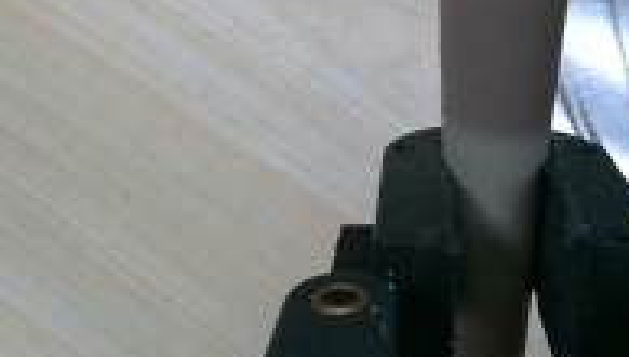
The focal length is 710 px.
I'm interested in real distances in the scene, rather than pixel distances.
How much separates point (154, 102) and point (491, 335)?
0.185 meters

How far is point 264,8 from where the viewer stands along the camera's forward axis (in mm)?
268

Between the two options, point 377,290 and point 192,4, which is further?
point 192,4

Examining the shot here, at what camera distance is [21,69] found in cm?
26.7

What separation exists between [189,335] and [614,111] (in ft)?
0.521

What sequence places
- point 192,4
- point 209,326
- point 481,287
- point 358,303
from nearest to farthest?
point 358,303 → point 481,287 → point 209,326 → point 192,4

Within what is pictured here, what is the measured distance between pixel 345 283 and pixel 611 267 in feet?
0.094

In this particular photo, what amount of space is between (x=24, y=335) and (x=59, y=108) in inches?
3.04

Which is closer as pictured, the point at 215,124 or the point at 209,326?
the point at 209,326

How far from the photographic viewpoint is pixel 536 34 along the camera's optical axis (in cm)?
7.4

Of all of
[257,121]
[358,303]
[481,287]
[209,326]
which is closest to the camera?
[358,303]

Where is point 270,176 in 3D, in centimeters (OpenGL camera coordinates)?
(-1.4, 0.1, -24.3)

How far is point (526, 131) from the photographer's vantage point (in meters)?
0.083

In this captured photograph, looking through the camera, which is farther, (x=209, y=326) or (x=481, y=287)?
(x=209, y=326)

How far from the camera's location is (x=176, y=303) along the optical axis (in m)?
0.231

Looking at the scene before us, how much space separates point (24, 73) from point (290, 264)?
0.120 metres

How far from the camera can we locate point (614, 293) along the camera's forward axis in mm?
73

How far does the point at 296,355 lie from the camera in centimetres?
6.6

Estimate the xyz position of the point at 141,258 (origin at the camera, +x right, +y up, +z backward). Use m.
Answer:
(-0.054, -0.025, -0.237)

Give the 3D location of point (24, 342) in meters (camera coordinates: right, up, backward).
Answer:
(-0.086, -0.049, -0.232)

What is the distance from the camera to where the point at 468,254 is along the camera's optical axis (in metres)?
0.093

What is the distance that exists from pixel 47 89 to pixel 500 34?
22.1cm

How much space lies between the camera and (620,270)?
73 mm
